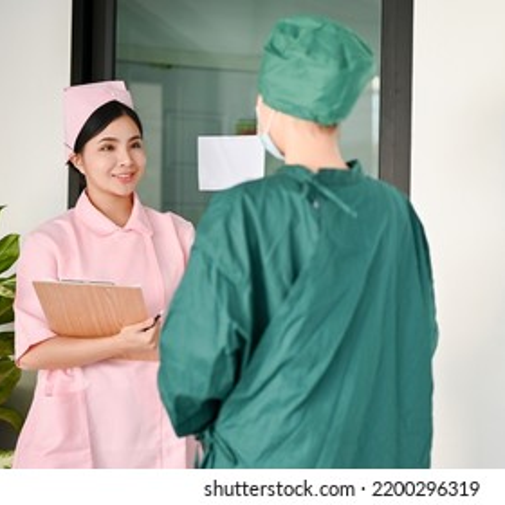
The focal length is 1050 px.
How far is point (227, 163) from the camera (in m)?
3.236
